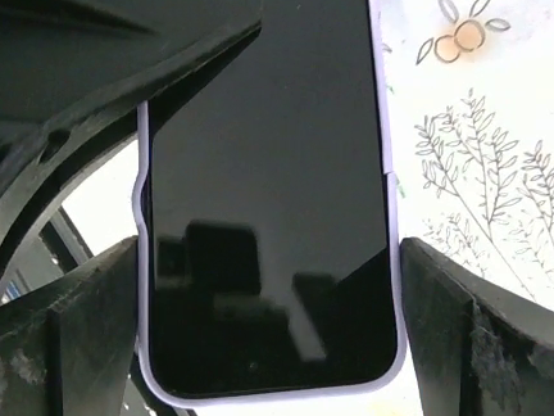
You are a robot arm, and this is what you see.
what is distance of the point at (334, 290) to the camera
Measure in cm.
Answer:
14.1
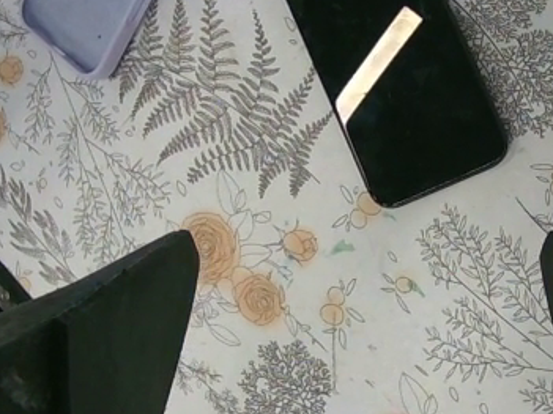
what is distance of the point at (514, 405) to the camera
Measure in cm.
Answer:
27.9
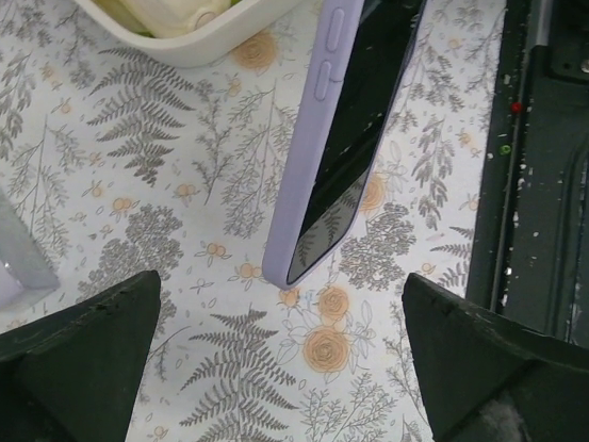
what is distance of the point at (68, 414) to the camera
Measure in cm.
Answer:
8.5
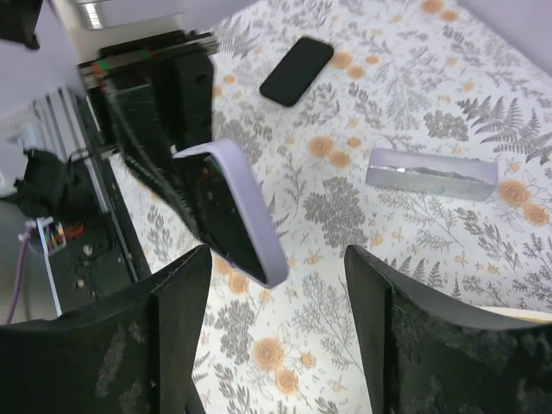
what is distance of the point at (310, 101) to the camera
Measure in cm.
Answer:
59.2
